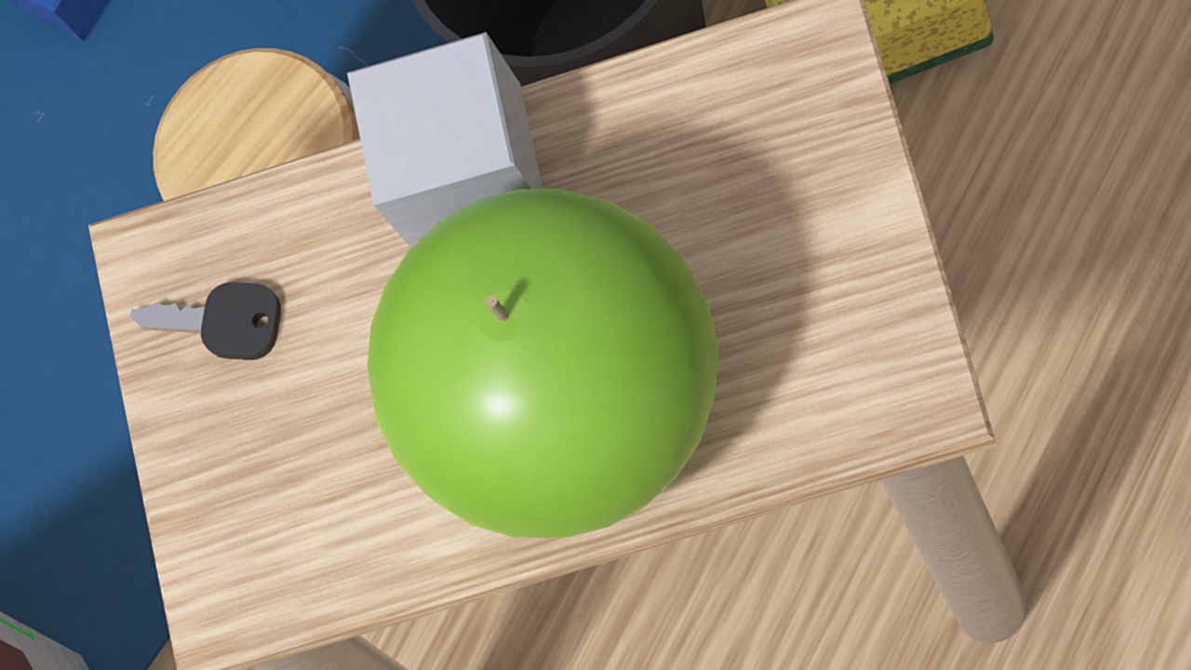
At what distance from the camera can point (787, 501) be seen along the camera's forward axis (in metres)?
0.73

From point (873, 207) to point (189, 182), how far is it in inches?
9.06

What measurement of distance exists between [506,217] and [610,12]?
0.31 metres

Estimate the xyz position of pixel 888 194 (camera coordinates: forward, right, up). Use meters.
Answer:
(0.744, 0.067, 0.033)

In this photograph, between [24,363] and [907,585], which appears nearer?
[907,585]

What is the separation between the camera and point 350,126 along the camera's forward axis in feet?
2.91

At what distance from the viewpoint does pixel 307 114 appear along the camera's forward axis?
89.0 centimetres

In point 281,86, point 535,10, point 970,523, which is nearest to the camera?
point 970,523

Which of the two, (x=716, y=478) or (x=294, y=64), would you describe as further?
(x=294, y=64)

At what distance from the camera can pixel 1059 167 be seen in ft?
3.13

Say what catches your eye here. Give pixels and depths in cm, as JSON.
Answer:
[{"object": "cube", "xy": [442, 132], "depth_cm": 73.6}]

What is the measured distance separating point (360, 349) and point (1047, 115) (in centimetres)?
28.2

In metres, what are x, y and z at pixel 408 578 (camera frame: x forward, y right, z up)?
(0.743, -0.043, -0.056)

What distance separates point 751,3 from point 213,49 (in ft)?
0.57

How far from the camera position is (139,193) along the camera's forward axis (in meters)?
1.01

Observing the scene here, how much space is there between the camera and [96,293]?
1.01 m

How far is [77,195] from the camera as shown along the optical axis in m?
1.02

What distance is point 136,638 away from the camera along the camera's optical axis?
0.97 meters
